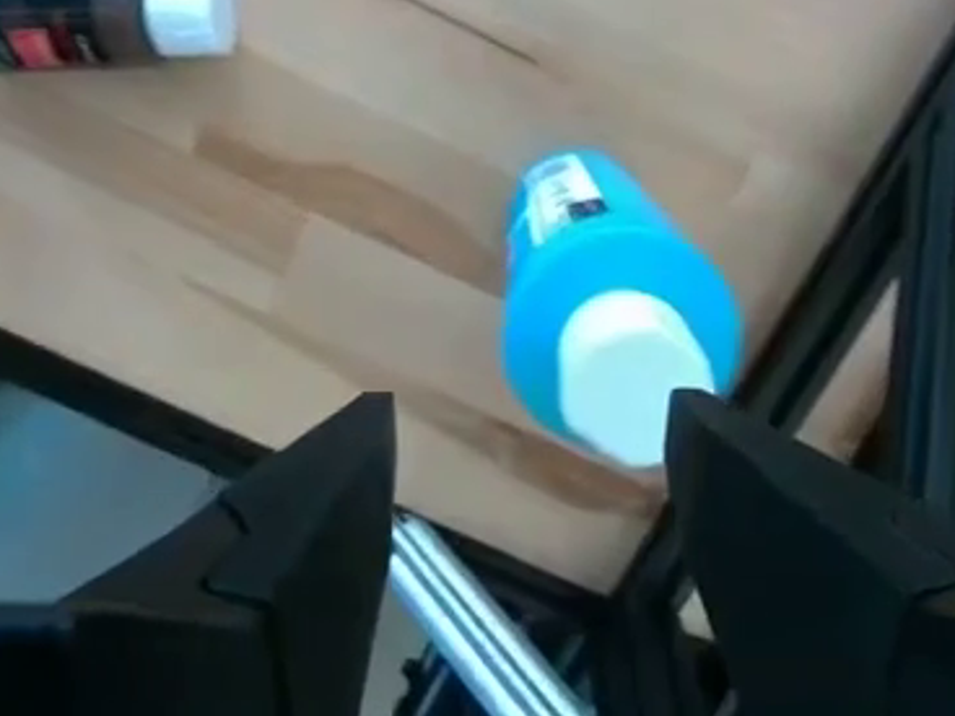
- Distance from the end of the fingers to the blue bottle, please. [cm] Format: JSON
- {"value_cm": 5.6}
